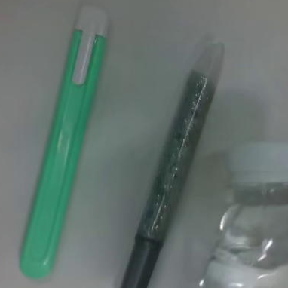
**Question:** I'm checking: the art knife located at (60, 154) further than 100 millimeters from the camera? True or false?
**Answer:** True

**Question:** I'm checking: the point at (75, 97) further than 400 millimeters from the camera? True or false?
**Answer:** False

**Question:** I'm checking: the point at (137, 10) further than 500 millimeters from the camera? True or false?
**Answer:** False

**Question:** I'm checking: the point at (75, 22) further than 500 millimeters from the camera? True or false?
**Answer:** False

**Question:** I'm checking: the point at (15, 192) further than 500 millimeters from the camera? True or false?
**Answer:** False

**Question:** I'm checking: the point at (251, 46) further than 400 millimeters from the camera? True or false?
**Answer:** False

